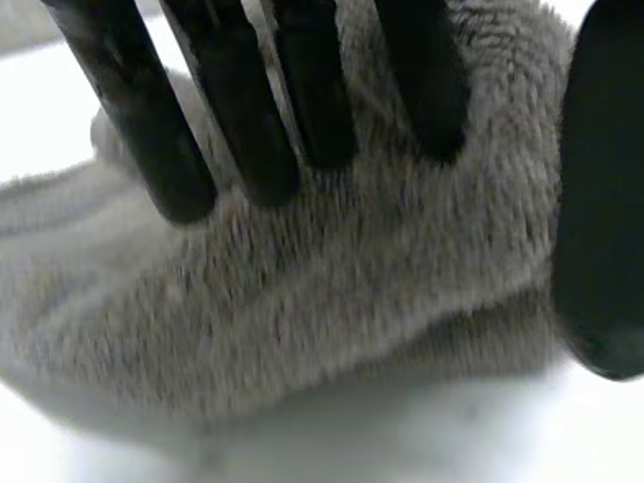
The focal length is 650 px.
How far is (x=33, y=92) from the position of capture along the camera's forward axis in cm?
62.2

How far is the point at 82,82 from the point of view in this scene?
62.7 cm

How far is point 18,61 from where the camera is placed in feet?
2.406

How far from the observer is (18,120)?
557mm

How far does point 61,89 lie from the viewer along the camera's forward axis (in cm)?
62.1

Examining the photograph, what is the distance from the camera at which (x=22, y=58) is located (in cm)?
74.0
